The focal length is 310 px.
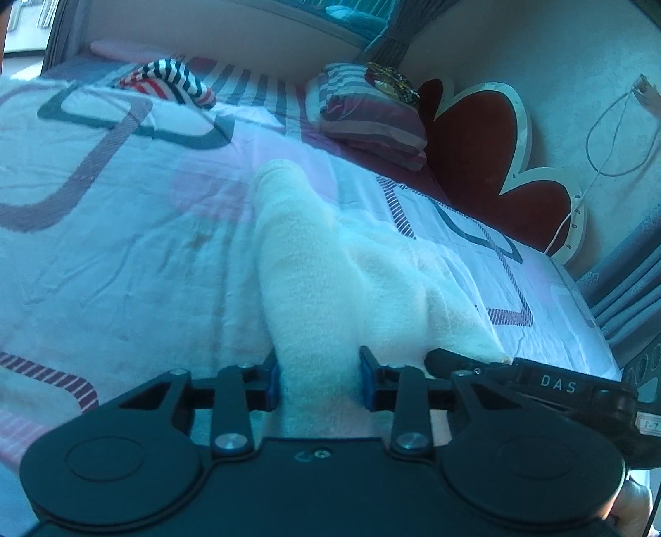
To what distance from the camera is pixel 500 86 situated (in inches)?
40.00

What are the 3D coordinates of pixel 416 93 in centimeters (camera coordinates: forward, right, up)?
(121.8, 44.1, 88.3)

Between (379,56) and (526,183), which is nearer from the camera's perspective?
(526,183)

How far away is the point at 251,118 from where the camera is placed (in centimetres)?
88.5

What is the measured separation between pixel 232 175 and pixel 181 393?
0.23 metres

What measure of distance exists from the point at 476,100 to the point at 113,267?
5.184 feet

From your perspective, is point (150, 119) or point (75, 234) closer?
point (75, 234)

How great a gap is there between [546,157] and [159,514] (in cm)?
135.0

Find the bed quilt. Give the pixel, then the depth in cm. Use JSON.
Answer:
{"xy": [103, 248], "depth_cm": 16.1}

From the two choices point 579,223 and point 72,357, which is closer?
point 72,357

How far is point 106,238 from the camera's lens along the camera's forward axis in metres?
0.17

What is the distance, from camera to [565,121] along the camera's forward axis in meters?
0.81

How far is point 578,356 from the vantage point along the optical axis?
1.330 feet

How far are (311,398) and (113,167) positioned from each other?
236mm

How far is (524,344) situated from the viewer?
0.33 metres

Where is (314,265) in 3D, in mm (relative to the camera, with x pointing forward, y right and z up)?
(154, -4, 8)

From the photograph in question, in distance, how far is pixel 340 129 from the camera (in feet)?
3.73

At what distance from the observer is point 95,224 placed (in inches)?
6.56
